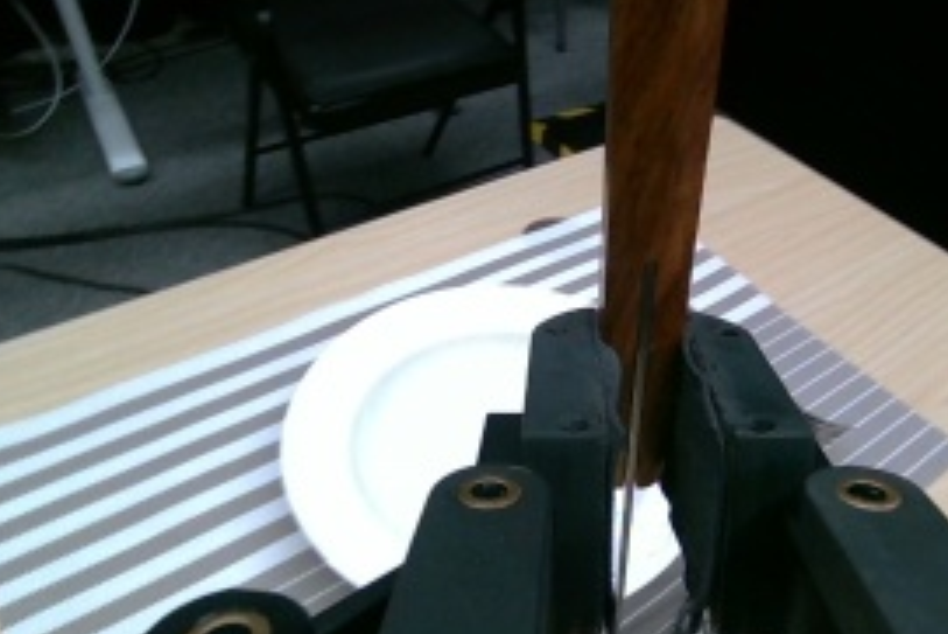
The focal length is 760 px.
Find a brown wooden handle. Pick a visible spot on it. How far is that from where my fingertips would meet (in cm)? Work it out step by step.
Where the fingertips would meet: pixel (638, 390), depth ≈ 11.4 cm
Brown wooden handle: pixel (662, 54), depth ≈ 7.3 cm
Forward = object depth − fingertip depth = 7.3 − 11.4 = -4.1 cm
Right of the fingertips ≈ -0.1 cm
Down from the fingertips ≈ -3.5 cm
Total distance = √(forward² + right² + down²) = √((-4.1)² + (-0.1)² + (-3.5)²) = 5.4 cm
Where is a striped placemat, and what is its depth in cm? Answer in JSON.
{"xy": [124, 495], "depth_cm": 36.7}
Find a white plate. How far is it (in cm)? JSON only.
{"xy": [407, 383], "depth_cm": 40.9}
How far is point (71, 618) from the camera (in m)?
0.32
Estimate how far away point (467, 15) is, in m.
1.32
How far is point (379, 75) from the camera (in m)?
1.14
